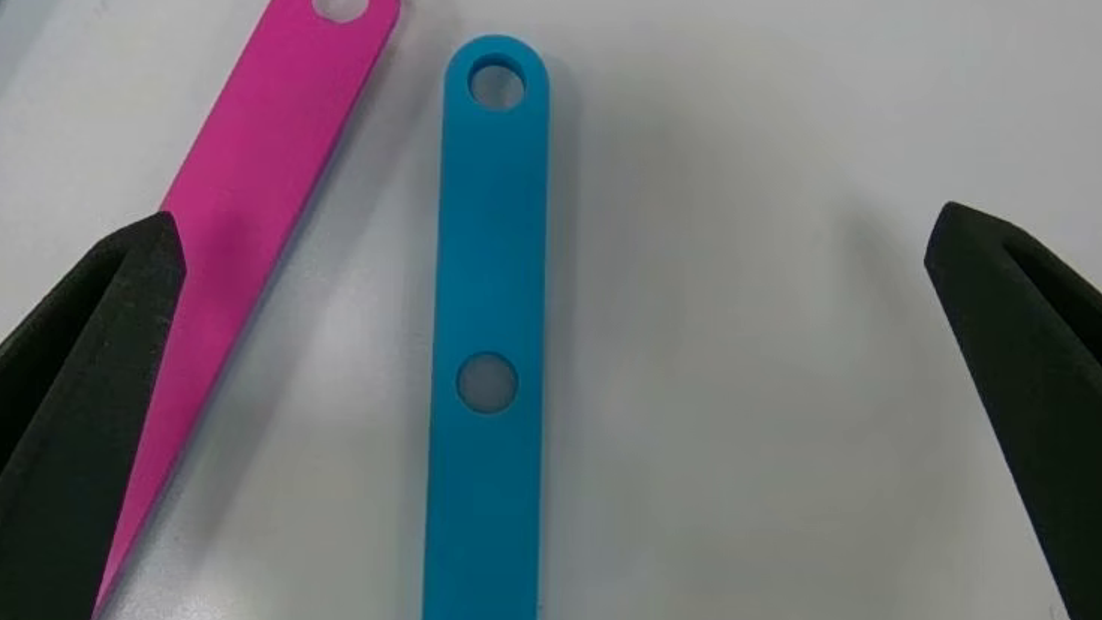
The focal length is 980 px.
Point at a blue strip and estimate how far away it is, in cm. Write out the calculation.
Location: (490, 295)
Endpoints: (432, 402), (543, 407)
Span in the image = sqrt((543 - 432)^2 + (407 - 402)^2) = 111 px
Physical span ≈ 1.8 cm
Depth = focal length * physical span / span in the image = 980 * 1.8 / 111 = 15.9 cm
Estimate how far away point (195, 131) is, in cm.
16.8
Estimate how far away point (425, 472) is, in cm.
16.1
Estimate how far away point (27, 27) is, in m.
0.169
